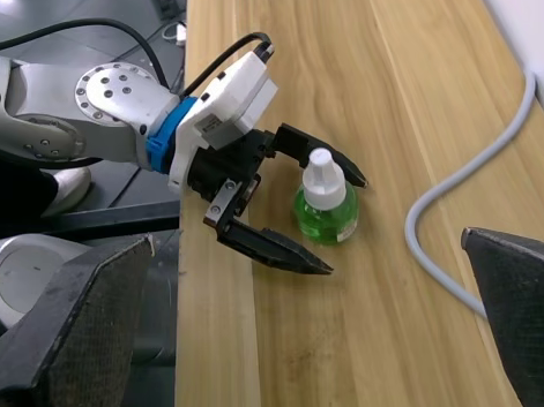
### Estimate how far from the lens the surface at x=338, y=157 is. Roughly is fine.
33 cm

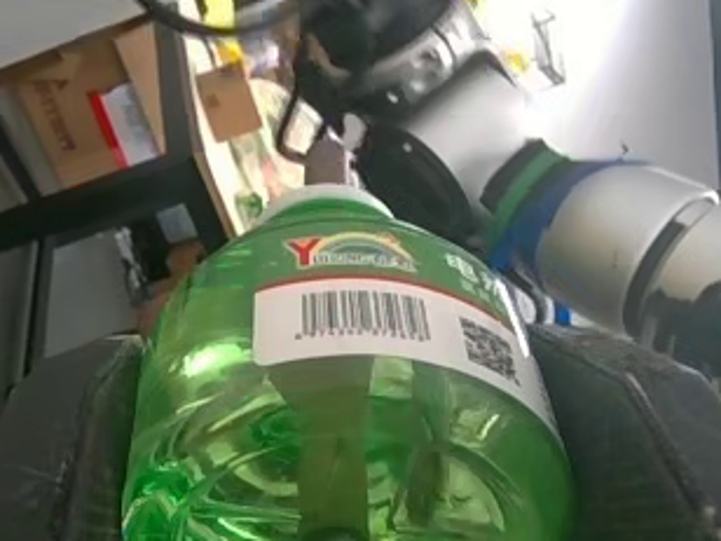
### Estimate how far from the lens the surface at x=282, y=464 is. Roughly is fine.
8 cm

